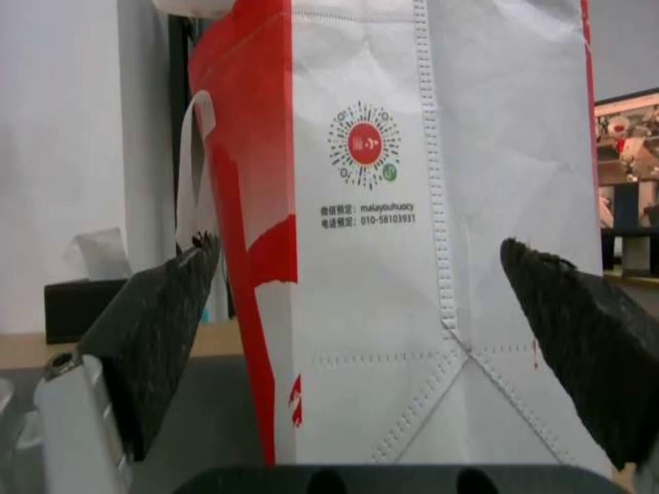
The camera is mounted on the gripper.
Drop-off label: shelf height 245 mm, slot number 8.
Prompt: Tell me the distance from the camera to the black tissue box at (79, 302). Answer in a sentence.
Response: Its depth is about 705 millimeters.

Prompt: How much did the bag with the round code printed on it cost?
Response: The photo can't tell us what the bag cost.

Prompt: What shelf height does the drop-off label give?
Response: The label gives a shelf height of 245 mm.

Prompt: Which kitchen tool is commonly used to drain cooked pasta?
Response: A colander.

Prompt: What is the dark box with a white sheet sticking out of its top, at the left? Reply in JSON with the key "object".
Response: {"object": "tissue box"}

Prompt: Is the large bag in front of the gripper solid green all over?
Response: No, it isn't.

